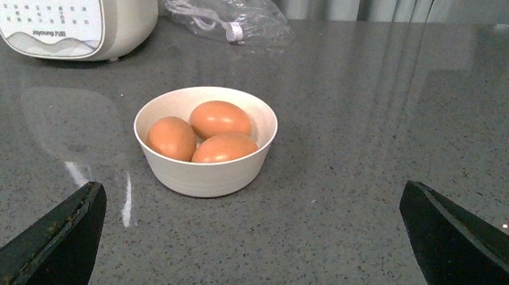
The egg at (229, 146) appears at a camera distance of 27.7 centimetres.
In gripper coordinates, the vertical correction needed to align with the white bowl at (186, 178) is 11.0 centimetres down.
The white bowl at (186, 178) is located 17.5 centimetres from the end effector's fingertips.
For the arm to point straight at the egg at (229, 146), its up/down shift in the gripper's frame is 9.3 centimetres down.
